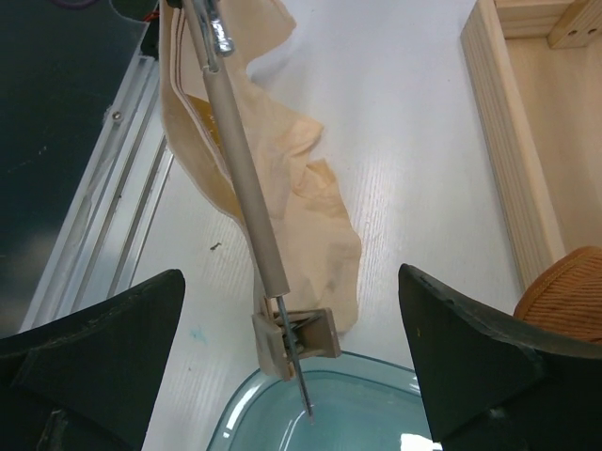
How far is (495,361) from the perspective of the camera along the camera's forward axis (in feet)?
0.241

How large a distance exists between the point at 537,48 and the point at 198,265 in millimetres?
455

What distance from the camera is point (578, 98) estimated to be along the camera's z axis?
1.340ft

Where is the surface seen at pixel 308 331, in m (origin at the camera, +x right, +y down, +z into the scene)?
(0.002, 0.045, 0.162)

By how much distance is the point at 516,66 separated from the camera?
42.3 centimetres

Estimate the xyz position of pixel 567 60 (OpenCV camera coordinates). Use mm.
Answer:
(305, -194, 424)

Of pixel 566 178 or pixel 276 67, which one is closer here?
pixel 566 178

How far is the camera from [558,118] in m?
0.401

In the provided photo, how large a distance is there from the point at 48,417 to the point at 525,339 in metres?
0.096

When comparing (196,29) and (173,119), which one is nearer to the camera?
(196,29)

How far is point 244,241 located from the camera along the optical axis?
0.370 metres

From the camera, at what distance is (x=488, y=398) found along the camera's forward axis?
0.250ft

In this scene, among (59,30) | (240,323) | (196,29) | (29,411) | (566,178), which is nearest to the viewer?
(29,411)

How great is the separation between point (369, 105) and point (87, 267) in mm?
340

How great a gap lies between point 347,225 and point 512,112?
0.190 meters

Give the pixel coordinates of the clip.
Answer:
(306,336)

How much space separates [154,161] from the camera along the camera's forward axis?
399 millimetres

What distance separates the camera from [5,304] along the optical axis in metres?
0.353
